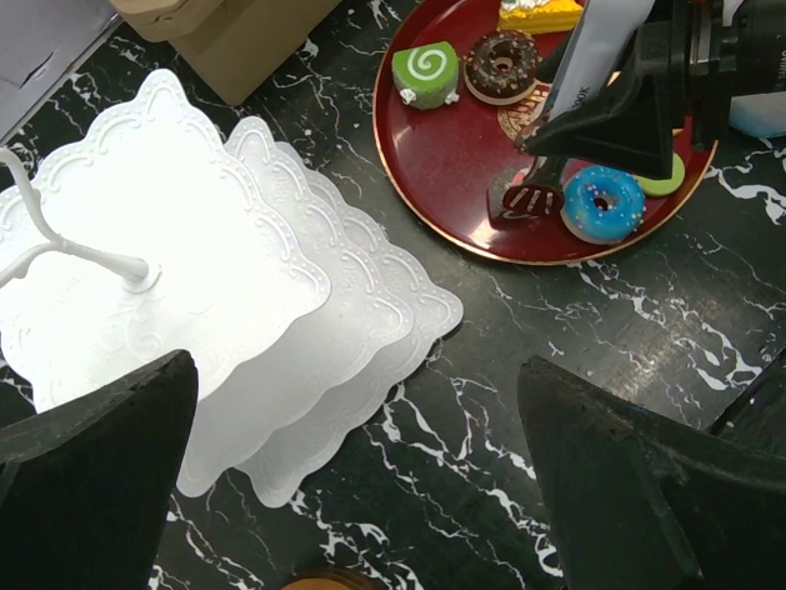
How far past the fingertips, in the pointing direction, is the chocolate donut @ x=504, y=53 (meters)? 0.403 m
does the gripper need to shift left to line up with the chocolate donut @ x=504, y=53 no
